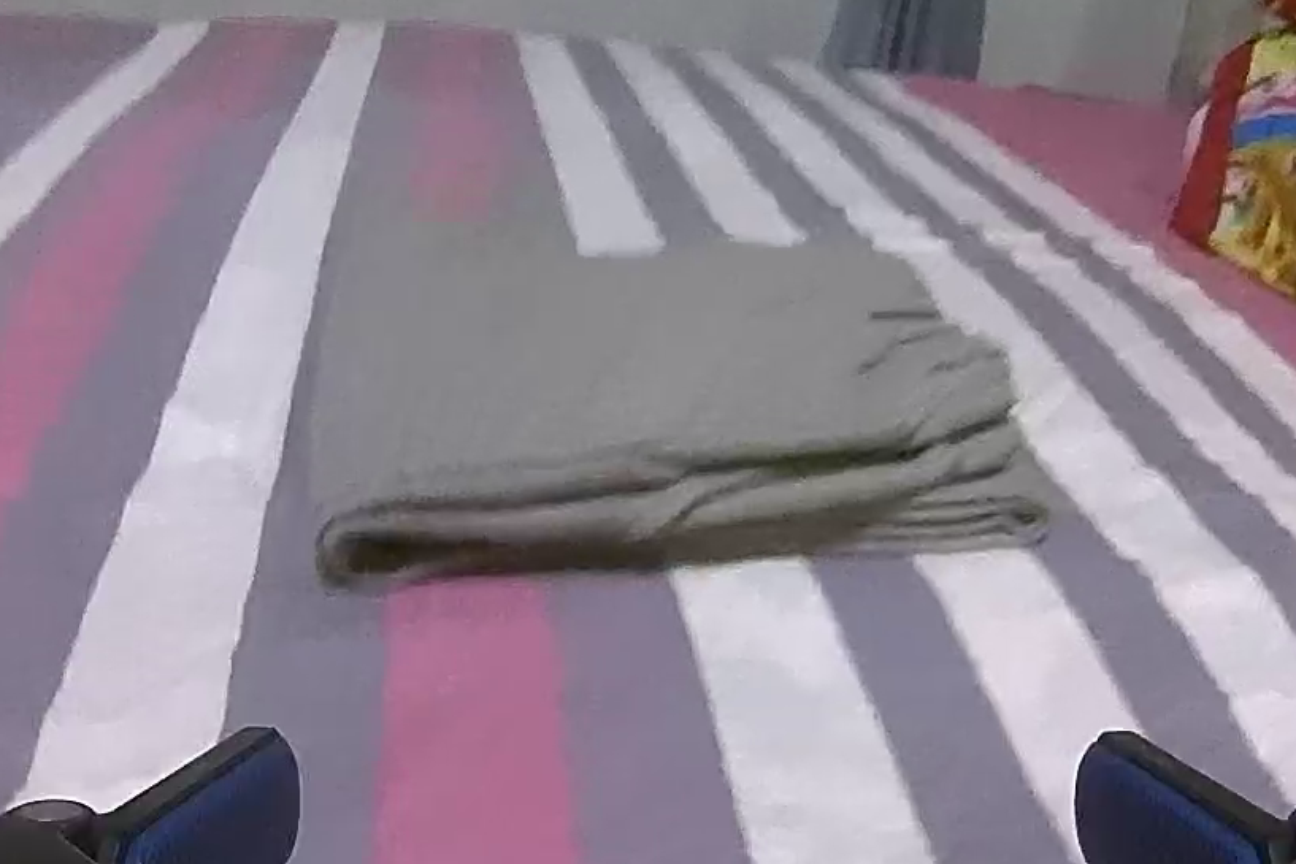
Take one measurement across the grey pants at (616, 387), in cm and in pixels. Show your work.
Physical size ≈ 29.9 cm
Opposite edges: (310, 407), (1008, 362)
Size in the image = √((1008 − 310)² + (407 − 362)²) = 699 px
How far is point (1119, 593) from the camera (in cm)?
46.2
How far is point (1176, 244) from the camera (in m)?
0.96
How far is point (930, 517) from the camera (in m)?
0.47
